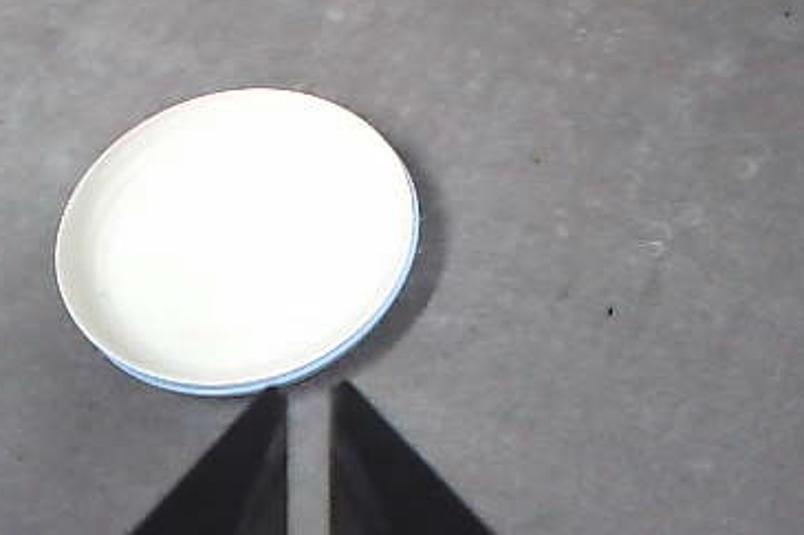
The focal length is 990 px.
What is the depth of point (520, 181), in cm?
56.6
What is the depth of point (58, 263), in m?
0.564
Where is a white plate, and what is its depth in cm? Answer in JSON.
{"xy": [238, 238], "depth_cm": 57.1}
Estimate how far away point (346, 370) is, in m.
0.514
